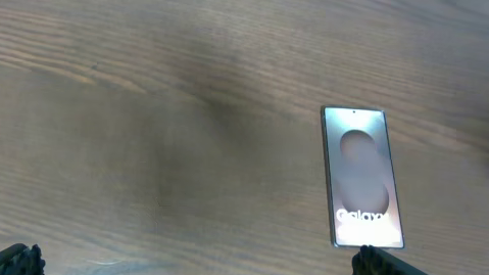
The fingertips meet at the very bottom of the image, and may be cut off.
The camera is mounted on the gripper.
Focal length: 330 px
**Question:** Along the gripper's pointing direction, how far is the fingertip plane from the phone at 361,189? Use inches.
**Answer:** 9.6

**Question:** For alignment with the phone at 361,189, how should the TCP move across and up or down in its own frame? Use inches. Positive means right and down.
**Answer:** +7.3, +5.3

